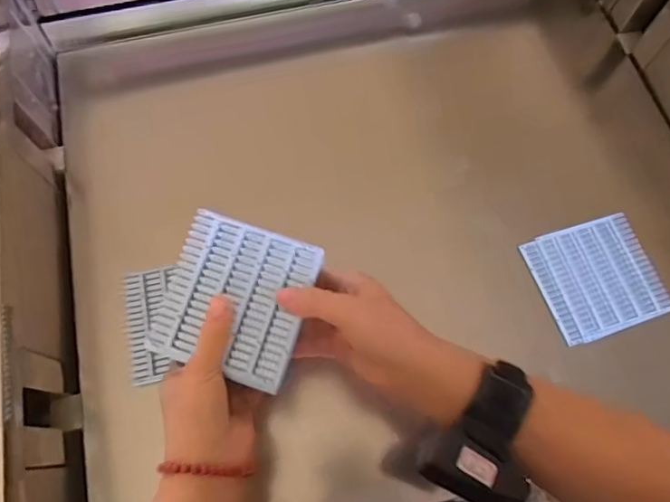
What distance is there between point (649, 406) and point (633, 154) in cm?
31.5

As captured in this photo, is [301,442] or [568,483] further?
[301,442]

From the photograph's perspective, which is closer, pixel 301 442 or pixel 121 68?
pixel 121 68

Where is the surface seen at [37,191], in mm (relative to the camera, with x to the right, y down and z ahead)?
(-290, -58, 519)

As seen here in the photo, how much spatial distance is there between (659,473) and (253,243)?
12.20 inches

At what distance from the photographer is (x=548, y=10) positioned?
81.4 cm

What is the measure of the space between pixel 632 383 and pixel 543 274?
0.257 metres

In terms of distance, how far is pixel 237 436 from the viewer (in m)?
0.380

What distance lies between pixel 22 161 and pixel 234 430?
326 millimetres

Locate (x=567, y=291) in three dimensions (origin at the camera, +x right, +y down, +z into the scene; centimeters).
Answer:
(23.4, 4.1, 55.1)

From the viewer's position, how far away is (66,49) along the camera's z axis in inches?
26.13

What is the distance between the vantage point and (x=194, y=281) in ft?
1.344

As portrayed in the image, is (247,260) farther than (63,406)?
No

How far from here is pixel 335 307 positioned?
398mm

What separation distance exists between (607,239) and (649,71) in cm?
22.8

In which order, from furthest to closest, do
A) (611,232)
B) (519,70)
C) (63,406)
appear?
(519,70) → (611,232) → (63,406)

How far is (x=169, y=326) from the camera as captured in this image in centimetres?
40.1

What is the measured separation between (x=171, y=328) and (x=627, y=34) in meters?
0.639

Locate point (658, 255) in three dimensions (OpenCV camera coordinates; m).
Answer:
(0.394, 0.005, 0.664)

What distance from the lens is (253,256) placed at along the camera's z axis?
1.373 feet

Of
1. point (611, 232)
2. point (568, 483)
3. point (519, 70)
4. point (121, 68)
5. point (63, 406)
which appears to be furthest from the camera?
point (519, 70)

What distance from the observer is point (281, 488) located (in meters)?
0.905

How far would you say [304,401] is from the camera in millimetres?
907
